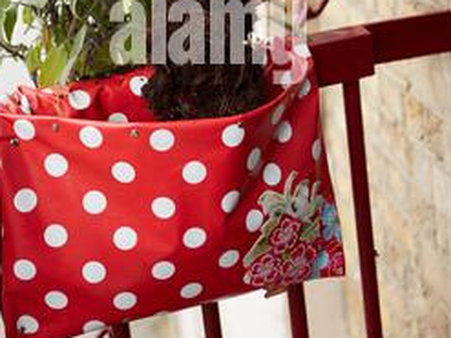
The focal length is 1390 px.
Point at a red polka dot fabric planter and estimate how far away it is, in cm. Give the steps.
Position in the image: (154, 205)
Opposite edges: (4, 223), (329, 179)
Size in the image = sqrt((329 - 4)**2 + (223 - 179)**2) = 328 px
Actual size ~ 33.2 cm
Distance = focal length * actual size / size in the image = 1390 * 33.2 / 328 = 140.7 cm
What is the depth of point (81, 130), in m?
1.37
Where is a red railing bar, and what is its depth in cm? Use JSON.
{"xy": [366, 253], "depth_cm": 158.7}
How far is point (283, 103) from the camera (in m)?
1.42
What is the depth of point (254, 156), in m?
1.40
